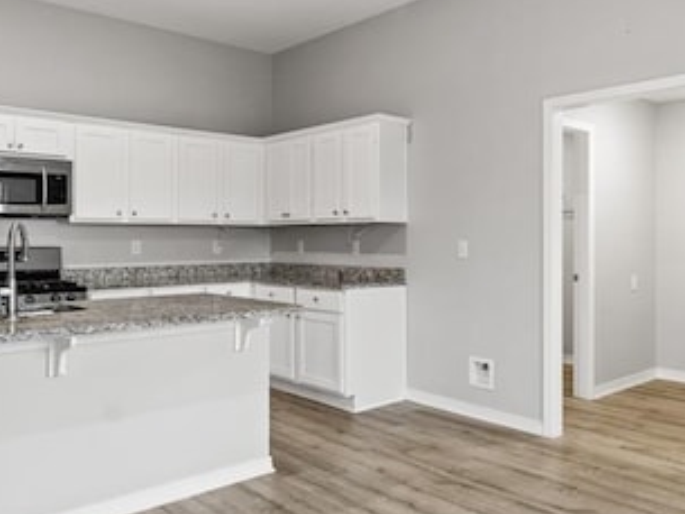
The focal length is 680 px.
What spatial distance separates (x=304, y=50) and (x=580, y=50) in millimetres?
2907

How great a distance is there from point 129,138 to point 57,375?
2797 mm

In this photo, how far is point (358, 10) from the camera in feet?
17.6

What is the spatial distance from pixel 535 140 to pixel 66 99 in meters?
3.59

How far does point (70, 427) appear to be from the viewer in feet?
9.83

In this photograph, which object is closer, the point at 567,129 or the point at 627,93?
the point at 627,93

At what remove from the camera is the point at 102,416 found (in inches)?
122

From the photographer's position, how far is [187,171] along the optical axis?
566 centimetres

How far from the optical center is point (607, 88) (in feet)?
13.0

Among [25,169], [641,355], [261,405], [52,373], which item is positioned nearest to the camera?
[52,373]

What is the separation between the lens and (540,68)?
4.30m

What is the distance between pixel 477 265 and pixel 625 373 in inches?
79.9

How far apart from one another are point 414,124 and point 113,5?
99.6 inches

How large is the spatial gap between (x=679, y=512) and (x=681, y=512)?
10mm

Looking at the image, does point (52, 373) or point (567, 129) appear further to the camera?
point (567, 129)

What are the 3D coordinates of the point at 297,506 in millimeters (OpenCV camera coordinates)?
(-211, 1164, 3264)

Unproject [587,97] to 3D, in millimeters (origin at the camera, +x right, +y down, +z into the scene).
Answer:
(1470, -963, 4063)

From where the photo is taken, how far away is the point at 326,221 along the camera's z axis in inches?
216

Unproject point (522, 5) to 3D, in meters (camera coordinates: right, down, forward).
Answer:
(1.17, -1.65, 4.38)

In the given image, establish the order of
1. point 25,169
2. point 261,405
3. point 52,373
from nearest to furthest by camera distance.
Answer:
point 52,373 → point 261,405 → point 25,169

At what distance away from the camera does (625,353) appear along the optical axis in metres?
5.81

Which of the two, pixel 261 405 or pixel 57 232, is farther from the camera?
pixel 57 232

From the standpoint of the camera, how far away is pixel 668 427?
462 centimetres
